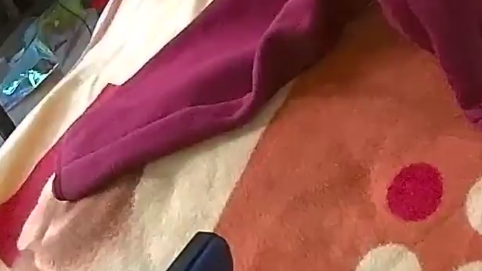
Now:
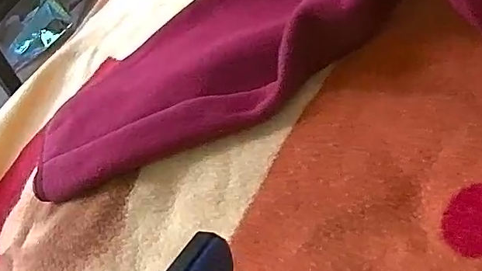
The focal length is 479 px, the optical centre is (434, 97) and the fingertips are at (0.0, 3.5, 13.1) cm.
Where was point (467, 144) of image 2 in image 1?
[406, 132]
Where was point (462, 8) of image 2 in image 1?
[396, 25]
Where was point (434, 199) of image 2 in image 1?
[380, 178]
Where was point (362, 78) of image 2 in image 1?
[320, 86]
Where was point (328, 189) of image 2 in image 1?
[295, 174]
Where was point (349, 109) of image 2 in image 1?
[310, 111]
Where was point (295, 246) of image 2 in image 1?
[270, 218]
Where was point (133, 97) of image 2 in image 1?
[136, 111]
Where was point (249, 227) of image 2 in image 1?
[234, 206]
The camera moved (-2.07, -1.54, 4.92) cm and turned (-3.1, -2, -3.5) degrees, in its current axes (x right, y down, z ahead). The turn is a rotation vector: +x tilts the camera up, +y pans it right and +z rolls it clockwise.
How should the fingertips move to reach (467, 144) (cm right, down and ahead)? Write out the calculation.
Match in image 1: (406, 132)
Lens distortion: small
Corrected for the turn = (406, 132) rotated by (3.1, 2, 3.5) degrees = (422, 105)
Disparity in x = 422 − 467 = -45 px
Pixels from centre = 422 − 434 = -12 px
Depth = (focal length × move right − pixels from centre × move ahead) / disparity = (479 × (-2.07) − (-12) × 4.92) / (-45) = (-991.53 − (-59.04)) / (-45) = -932.49 / (-45) = 20.7 cm
Right of the camera = (x − centre x) × depth / focal length = (467 − 434) × 20.7 / 479 = 1.4 cm
Down from the camera = (y − centre y) × depth / focal length = (144 − 97) × 20.7 / 479 = 2.0 cm
Offset = (right, down, depth) − fingertips = (1.4, 2.0, 20.7) − (0.0, 3.5, 13.1) = (1.4, -1.5, 7.6) cm
Would closing now pinch that exact spot? no
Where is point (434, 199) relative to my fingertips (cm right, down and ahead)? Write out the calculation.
Match in image 1: (380, 178)
Lens distortion: small
Corrected for the turn = (380, 178) rotated by (3.1, 2, 3.5) degrees = (393, 148)
Disparity in y = 148 − 199 = -51 px
Pixels from centre = 148 − 97 = 51 px
Depth = (focal length × move down − pixels from centre × move ahead) / disparity = (479 × (-1.54) − 51 × 4.92) / (-51) = (-737.66 − 250.92) / (-51) = -988.58 / (-51) = 19.4 cm
Right of the camera = (x − centre x) × depth / focal length = (434 − 434) × 19.4 / 479 = 0.0 cm
Down from the camera = (y − centre y) × depth / focal length = (199 − 97) × 19.4 / 479 = 4.1 cm
Offset = (right, down, depth) − fingertips = (0.0, 4.1, 19.4) − (0.0, 3.5, 13.1) = (0.0, 0.6, 6.3) cm
Would closing now pinch that exact spot? no
